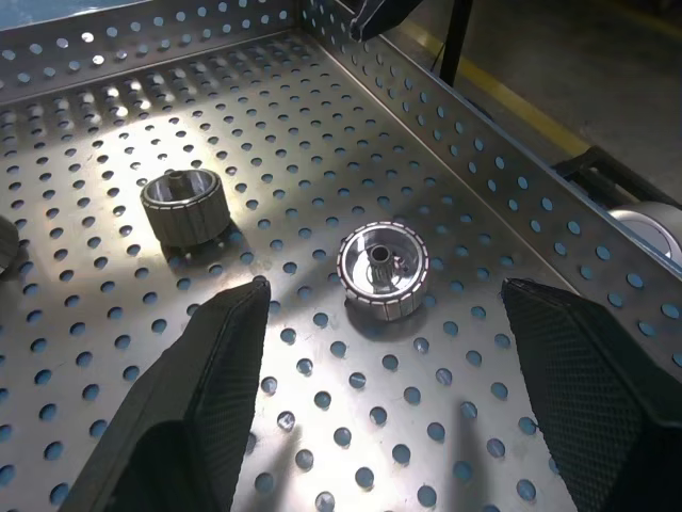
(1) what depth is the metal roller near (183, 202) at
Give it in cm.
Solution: 17.8 centimeters.
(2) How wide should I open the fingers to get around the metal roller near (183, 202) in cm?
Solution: 3.4 centimeters.
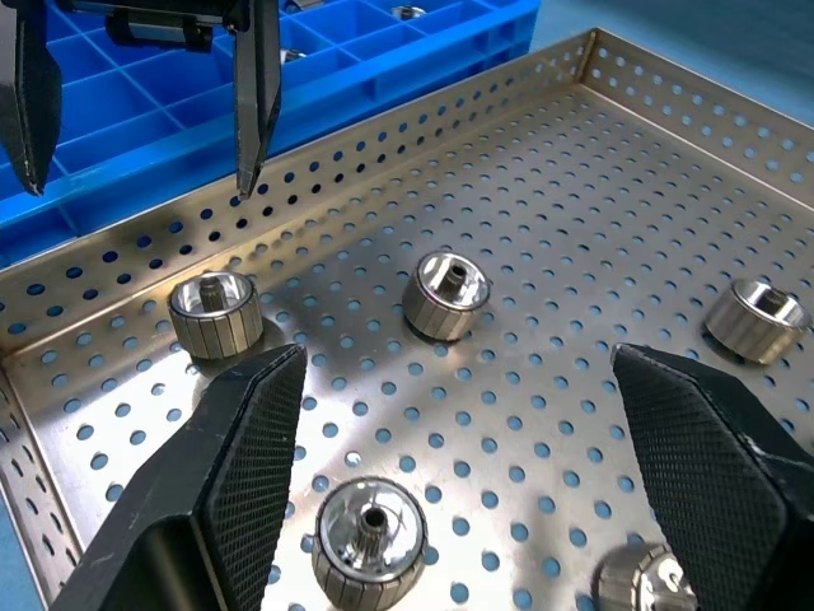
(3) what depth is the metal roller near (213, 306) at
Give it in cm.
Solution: 19.5 centimeters.
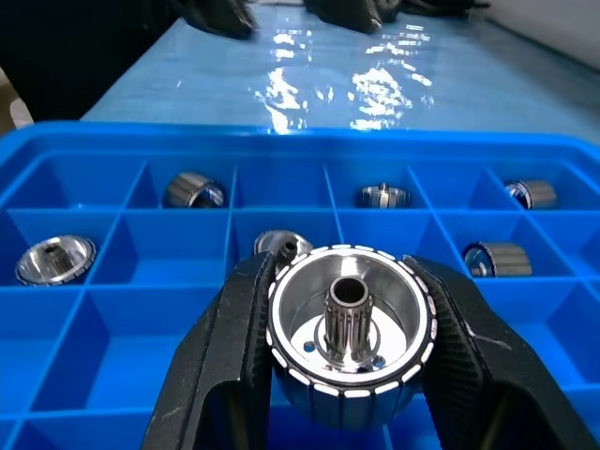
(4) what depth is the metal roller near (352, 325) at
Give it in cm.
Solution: 7.2 centimeters.
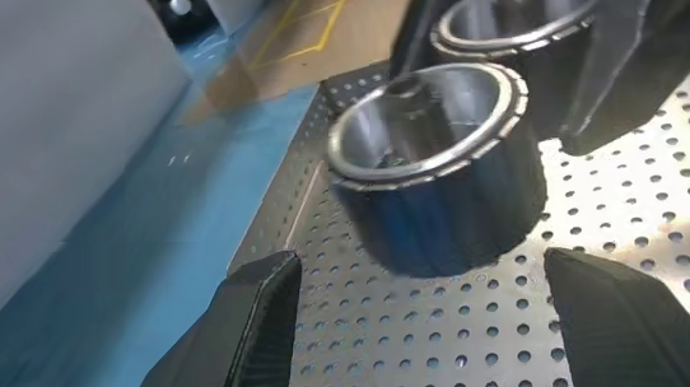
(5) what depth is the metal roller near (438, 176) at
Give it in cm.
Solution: 8.2 centimeters.
